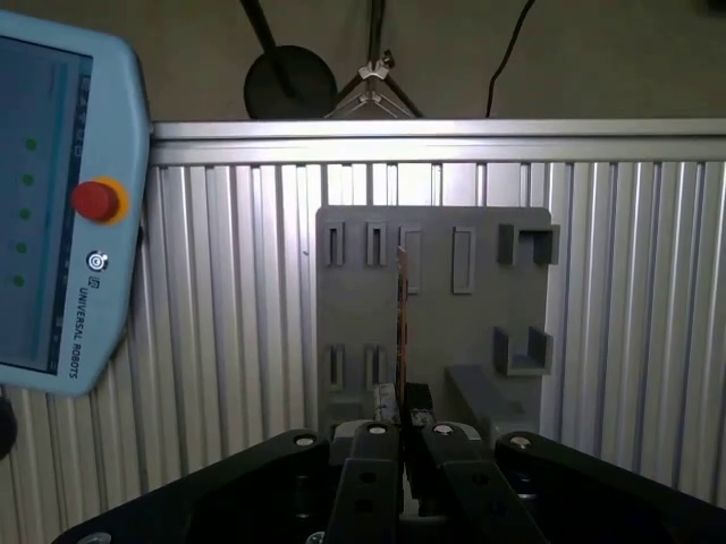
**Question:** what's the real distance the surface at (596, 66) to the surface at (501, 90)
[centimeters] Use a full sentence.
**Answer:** The segment joining the surface at (596, 66) and the surface at (501, 90) has a length of 26.8 cm.

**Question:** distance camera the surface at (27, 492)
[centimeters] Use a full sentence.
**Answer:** The distance from the camera to the surface at (27, 492) is 42.4 cm.

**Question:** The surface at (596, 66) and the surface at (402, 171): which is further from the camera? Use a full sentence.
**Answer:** In terms of distance to the camera, between the surface at (596, 66) and the surface at (402, 171) the larger belongs to the surface at (596, 66).

